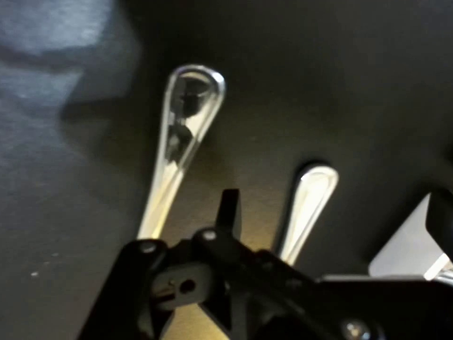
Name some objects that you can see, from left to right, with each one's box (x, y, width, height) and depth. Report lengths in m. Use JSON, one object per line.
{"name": "silver metal spoon", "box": [137, 65, 89, 174], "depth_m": 0.147}
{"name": "silver metal spoon", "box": [279, 165, 60, 100], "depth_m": 0.190}

